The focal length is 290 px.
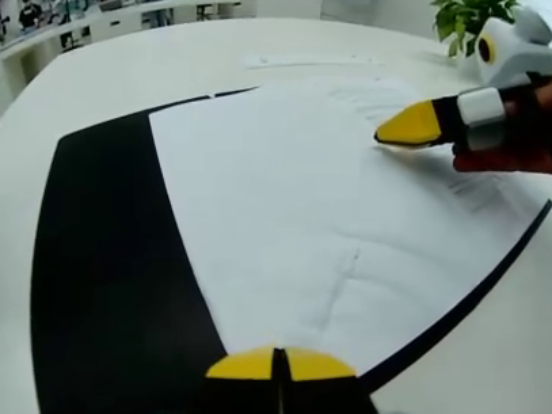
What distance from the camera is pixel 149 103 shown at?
301 millimetres

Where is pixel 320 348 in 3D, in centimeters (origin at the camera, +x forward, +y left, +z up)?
(12.0, -2.1, -6.5)

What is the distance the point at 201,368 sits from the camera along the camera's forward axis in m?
0.112

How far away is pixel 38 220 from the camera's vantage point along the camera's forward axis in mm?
166

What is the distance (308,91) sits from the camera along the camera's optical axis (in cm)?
31.8

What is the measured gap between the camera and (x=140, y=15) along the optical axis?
5.172 ft

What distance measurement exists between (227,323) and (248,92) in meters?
0.264

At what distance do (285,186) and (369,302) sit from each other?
0.321ft

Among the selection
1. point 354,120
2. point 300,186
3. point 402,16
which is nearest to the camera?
point 300,186

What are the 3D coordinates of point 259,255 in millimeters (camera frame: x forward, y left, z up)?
(157, 9, -27)

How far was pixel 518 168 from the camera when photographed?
16.9 cm

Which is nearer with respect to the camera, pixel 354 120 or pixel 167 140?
pixel 167 140

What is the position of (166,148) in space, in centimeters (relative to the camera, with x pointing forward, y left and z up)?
(23.0, 9.4, 5.1)

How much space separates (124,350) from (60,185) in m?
0.164

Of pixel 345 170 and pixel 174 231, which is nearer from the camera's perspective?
pixel 174 231

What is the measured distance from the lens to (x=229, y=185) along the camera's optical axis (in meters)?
0.198

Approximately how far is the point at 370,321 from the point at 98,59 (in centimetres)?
71.4

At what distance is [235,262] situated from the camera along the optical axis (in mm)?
154

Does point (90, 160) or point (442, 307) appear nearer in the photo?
point (442, 307)

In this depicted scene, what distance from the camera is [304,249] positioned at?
16.1cm

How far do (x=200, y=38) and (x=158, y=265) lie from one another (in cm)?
61.2

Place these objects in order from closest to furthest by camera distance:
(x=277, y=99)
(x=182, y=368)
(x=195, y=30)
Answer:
1. (x=182, y=368)
2. (x=277, y=99)
3. (x=195, y=30)

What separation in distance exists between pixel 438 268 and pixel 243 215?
0.417 feet
